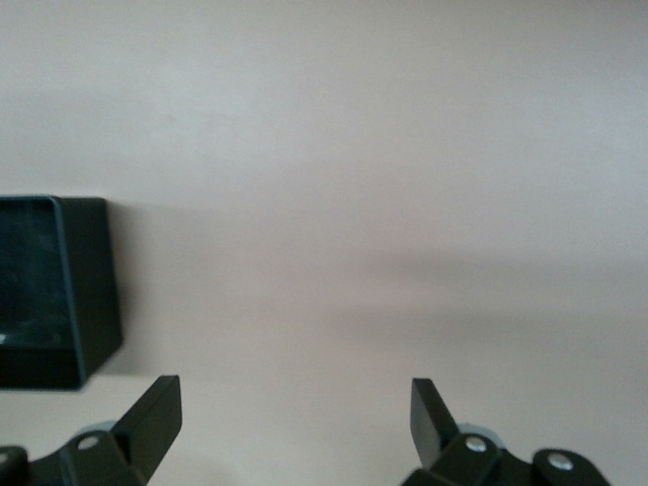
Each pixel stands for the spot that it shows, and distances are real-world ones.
Quick check: how far is point (173, 412) from point (557, 455)?
Answer:
12.5cm
Check whether point (361, 132) lies at a greater depth than point (173, 412). Answer yes or no.
Answer:
yes
Depth estimate for point (360, 383), please.
Answer:
56.2cm
Point (557, 455) further away than point (252, 442)? Answer yes or no.
Answer:
no
Is point (192, 188) in excess of 70cm from the lens? Answer yes or no.
Answer:
no
Please compute the straight-line distance between point (361, 132) and point (252, 442).
Answer:
48.2cm
distance from camera to point (93, 322)?
Answer:
49.7cm
